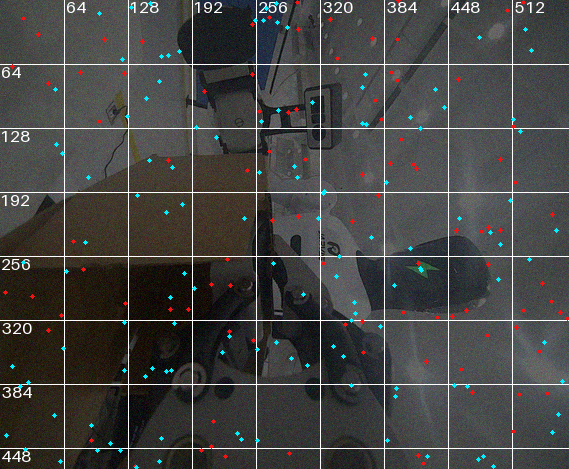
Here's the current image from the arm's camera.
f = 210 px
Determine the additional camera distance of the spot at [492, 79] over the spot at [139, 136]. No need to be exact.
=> about 1.0 meters
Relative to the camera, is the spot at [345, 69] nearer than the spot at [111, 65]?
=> no
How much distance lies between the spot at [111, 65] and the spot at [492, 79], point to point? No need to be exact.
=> about 4.8 meters
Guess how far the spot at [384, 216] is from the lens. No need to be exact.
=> about 4.4 meters
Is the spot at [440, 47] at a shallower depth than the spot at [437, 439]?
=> no
